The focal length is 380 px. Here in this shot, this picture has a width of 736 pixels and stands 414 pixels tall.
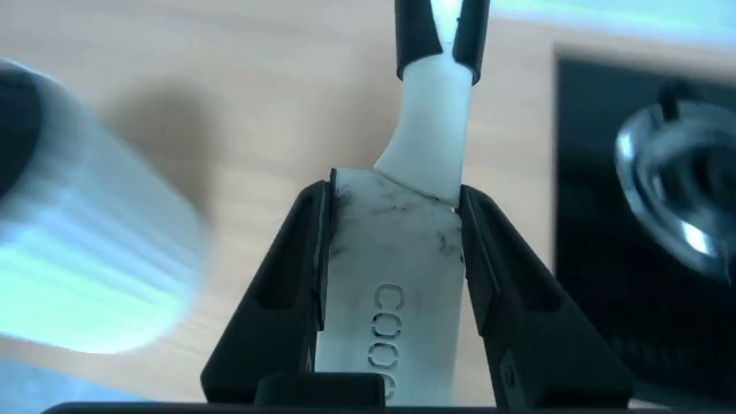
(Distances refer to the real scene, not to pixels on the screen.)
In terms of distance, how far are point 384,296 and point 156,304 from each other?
11.24 inches

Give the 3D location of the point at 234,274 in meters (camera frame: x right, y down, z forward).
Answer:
(-0.144, 0.075, 0.412)

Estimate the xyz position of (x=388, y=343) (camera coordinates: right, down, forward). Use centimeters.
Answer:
(0.8, 4.6, 12.5)

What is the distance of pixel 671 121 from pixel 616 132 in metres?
0.07

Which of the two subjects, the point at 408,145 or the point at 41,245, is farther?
the point at 41,245

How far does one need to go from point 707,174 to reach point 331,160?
46.9cm

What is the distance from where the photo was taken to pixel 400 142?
5.34 inches

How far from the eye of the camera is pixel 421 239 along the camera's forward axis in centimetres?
12.9

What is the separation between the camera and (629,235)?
0.44 metres

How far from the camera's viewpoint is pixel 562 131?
20.60 inches

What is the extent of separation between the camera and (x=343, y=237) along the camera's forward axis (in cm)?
12.8

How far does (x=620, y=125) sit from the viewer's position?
1.729ft

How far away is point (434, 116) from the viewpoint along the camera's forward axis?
13.4 centimetres

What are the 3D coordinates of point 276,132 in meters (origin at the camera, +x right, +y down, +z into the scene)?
(-0.122, -0.100, 0.514)

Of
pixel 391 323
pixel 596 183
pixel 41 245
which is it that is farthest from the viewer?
pixel 596 183

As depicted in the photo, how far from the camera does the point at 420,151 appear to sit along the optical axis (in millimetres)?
134

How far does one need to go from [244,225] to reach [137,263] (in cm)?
15.9

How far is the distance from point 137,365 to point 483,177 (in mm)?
438

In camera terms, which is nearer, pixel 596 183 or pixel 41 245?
pixel 41 245

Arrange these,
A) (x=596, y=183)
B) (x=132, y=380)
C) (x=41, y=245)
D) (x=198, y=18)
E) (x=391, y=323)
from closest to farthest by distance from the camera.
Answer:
(x=391, y=323), (x=41, y=245), (x=132, y=380), (x=596, y=183), (x=198, y=18)

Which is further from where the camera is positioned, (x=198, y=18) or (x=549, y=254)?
(x=198, y=18)

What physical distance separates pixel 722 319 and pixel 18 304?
0.63 meters

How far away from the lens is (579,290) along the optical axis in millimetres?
410
